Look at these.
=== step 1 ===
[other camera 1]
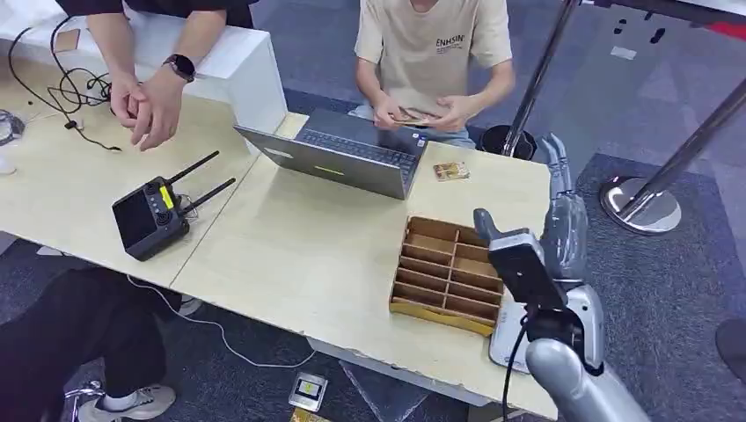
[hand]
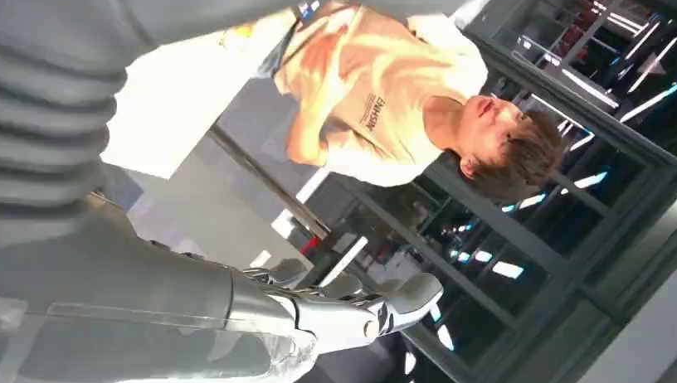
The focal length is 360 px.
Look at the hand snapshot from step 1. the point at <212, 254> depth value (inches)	41.3
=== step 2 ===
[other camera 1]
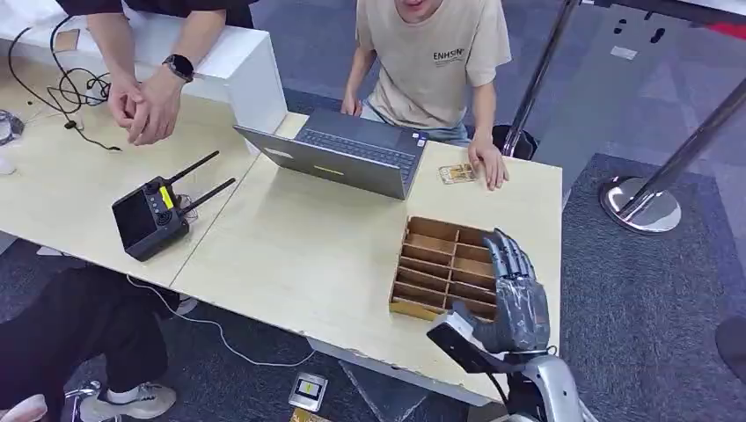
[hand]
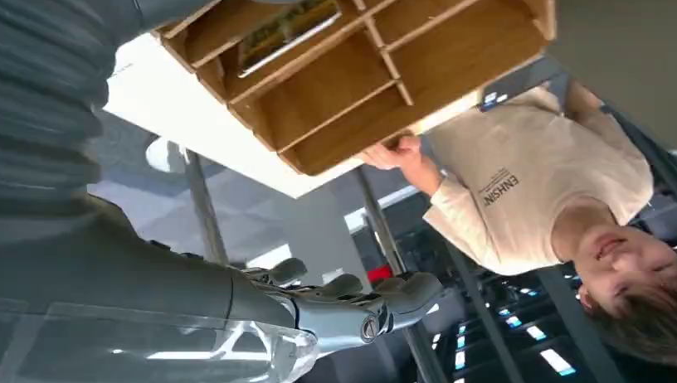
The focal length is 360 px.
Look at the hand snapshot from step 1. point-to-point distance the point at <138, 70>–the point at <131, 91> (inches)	1.3
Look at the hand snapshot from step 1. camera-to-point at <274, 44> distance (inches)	24.5
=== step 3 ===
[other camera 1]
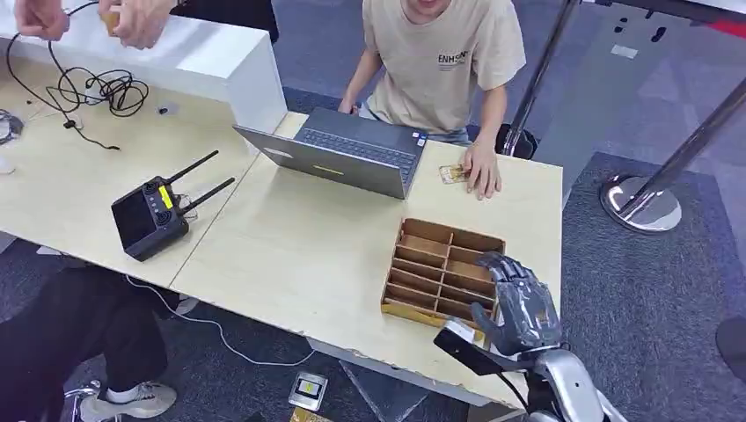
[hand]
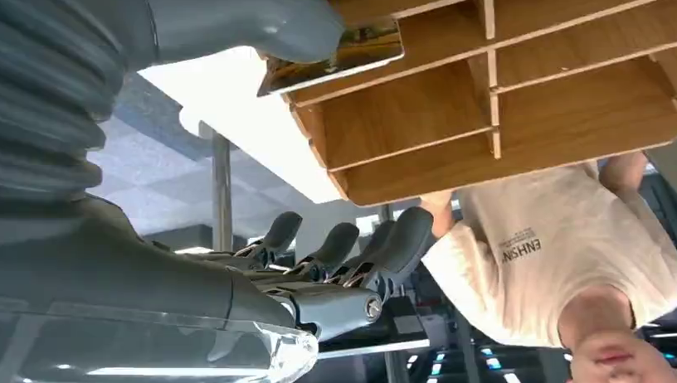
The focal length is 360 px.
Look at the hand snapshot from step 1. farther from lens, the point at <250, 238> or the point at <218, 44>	point at <250, 238>
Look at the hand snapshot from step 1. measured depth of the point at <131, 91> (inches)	19.0
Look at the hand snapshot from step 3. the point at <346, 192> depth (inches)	10.4
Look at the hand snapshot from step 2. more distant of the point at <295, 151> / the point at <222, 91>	point at <295, 151>
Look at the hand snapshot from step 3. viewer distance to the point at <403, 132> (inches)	9.1
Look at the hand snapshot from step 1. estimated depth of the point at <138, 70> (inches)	18.6
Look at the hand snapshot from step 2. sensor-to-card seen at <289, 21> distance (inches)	7.3
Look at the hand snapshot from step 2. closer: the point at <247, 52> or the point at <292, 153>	point at <247, 52>
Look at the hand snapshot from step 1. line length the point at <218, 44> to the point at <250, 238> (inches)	25.0
